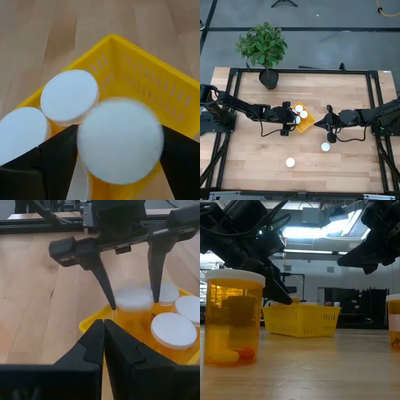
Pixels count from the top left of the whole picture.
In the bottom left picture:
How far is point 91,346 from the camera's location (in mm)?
71

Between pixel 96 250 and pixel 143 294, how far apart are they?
0.082 m

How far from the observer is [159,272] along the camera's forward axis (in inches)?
8.68

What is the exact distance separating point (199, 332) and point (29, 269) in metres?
0.350

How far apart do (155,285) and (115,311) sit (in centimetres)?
6.0

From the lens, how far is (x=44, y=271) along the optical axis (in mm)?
397

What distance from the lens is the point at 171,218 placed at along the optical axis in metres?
0.206

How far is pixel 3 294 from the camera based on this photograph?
1.114 feet

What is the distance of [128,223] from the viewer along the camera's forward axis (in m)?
0.212

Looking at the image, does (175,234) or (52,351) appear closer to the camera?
(175,234)

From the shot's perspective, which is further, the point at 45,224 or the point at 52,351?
the point at 45,224

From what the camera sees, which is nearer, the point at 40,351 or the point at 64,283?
the point at 40,351

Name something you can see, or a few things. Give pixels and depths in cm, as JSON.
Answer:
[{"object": "bottle", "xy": [133, 299], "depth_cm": 22.9}]

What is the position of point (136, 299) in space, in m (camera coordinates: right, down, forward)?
(0.045, 0.000, 0.229)

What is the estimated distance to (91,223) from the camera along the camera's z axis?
535 millimetres

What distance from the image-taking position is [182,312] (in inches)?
8.65

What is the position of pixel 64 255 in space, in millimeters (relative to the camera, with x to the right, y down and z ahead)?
(-44, -55, 223)

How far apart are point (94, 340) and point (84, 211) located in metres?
0.613
